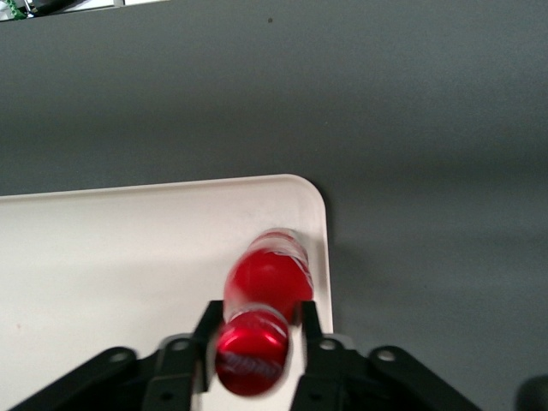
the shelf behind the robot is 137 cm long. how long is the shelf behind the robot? the shelf is 137 cm long.
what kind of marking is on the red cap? pale, blurry lettering
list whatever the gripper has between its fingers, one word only bottle
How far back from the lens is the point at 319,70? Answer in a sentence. The estimated depth of the point at 319,70 from the camera is 0.305 m.
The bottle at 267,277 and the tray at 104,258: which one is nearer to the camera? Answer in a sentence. Between the bottle at 267,277 and the tray at 104,258, the one closer to the camera is the bottle.
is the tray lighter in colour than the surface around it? yes, it's lighter
